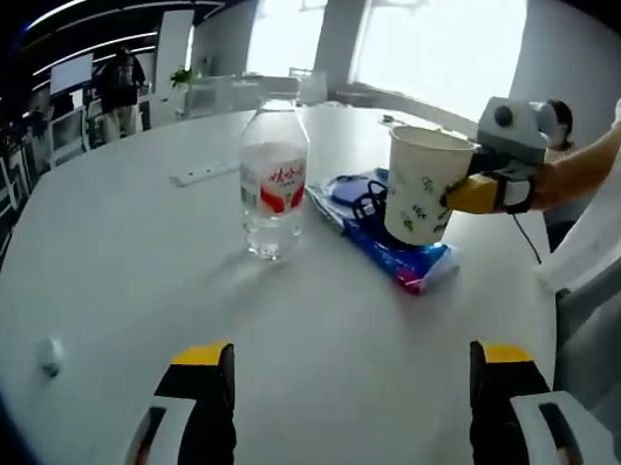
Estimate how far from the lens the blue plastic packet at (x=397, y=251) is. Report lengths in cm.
approximately 26.5 centimeters
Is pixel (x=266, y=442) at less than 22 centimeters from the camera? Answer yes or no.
yes
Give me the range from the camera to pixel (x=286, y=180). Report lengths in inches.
approximately 7.8 inches
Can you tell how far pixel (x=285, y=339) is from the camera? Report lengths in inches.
approximately 7.3 inches
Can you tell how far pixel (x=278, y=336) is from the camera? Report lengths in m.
approximately 0.187 meters
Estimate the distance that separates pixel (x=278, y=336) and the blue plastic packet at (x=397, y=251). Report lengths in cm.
approximately 15.9 centimeters
